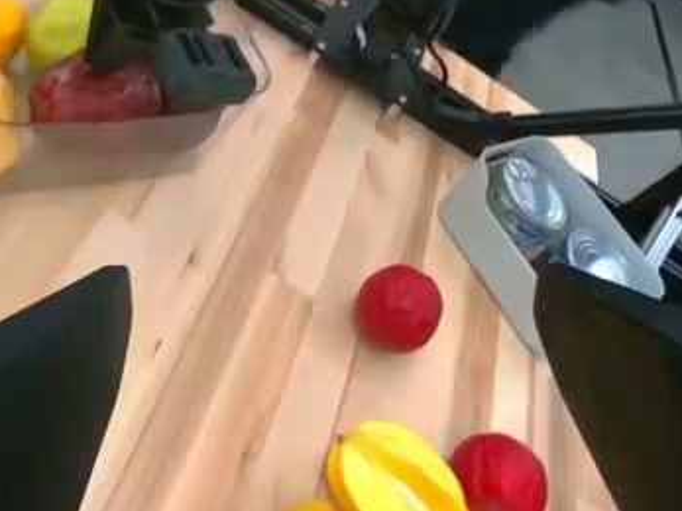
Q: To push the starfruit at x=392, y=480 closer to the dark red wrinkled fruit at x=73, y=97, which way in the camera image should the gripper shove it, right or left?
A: left
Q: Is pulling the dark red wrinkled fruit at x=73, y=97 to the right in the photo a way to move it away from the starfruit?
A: no
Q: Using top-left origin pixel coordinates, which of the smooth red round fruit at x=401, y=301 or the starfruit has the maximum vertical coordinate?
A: the starfruit
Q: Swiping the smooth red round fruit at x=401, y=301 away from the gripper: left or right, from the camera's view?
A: right
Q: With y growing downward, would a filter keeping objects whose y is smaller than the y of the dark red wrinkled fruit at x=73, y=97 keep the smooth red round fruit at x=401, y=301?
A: no
